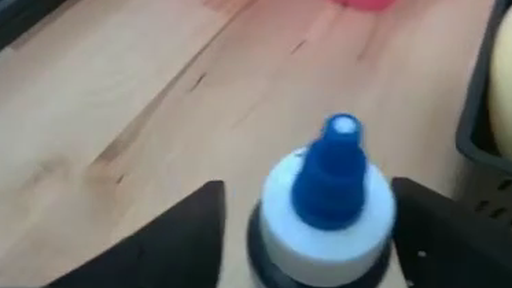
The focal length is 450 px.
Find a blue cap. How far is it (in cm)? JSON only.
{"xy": [328, 184], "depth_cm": 7.6}
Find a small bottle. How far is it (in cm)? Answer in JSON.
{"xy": [321, 217], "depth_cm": 7.9}
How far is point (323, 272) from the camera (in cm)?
8.1
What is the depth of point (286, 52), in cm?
24.9
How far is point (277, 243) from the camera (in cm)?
8.2
